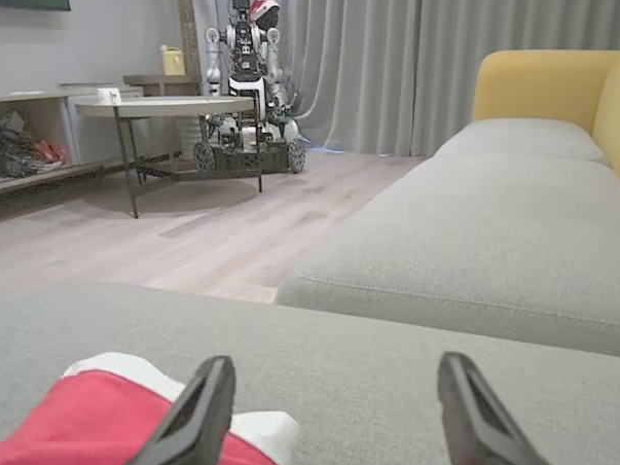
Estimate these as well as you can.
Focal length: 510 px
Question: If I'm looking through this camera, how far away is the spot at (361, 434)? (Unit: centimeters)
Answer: approx. 30 centimeters

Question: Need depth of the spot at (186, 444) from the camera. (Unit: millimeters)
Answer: approx. 78 millimeters

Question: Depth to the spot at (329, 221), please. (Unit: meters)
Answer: approx. 2.21 meters

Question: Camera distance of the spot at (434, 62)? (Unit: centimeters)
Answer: approx. 374 centimeters

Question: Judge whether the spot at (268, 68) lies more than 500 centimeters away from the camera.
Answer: no

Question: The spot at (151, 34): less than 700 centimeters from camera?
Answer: yes

